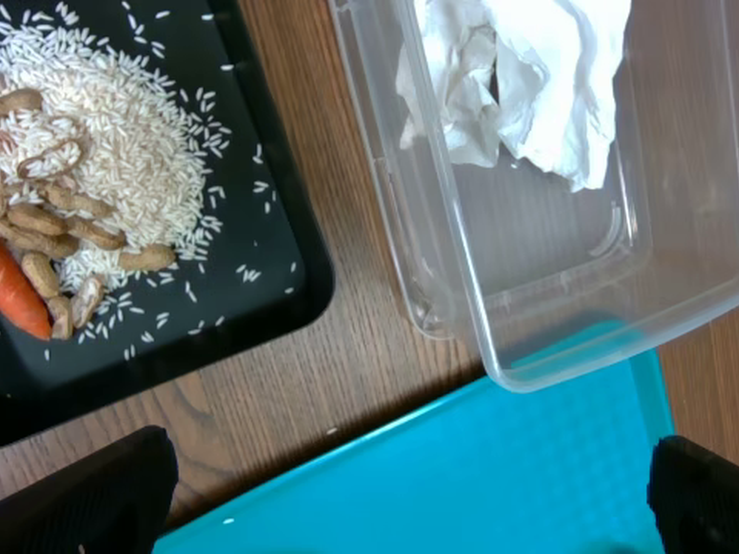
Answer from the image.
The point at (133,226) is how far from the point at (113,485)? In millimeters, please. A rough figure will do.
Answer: 207
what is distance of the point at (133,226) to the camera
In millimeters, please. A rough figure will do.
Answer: 262
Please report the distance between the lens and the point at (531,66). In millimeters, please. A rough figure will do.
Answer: 240
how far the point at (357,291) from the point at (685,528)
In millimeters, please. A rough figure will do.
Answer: 237
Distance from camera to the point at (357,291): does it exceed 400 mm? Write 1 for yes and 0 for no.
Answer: 0
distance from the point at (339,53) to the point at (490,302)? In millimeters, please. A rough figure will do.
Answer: 177
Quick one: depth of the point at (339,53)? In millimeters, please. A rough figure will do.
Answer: 287
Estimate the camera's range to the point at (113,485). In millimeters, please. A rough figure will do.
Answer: 80
